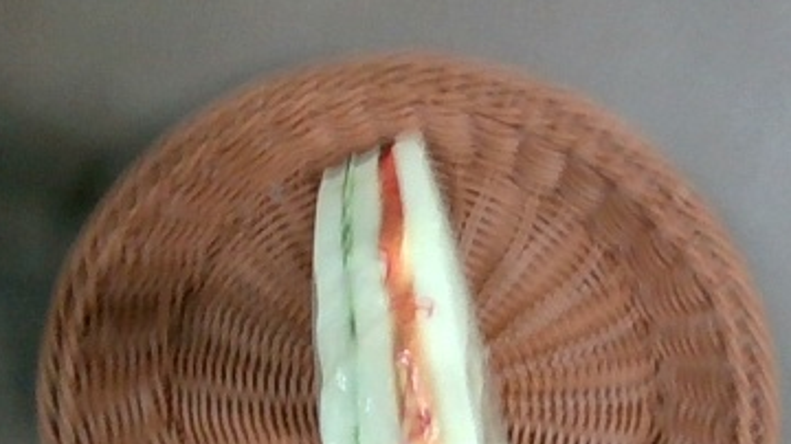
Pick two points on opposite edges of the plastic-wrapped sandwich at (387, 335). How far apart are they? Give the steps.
Real span ≈ 5.5 cm
Edge pixels: (318, 353), (474, 314)
Apparent span = sqrt((474 - 318)^2 + (353 - 314)^2) = 161 px
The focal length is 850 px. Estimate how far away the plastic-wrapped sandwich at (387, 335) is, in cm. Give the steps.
Depth = focal length * real span / apparent span = 850 * 5.5 / 161 = 29.0 cm
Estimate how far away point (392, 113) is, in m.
0.33
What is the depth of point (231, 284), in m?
0.37
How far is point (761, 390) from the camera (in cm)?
32.5
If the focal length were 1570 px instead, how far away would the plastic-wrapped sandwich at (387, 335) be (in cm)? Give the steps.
Depth = focal length * real span / apparent span = 1570 * 5.5 / 161 = 53.6 cm
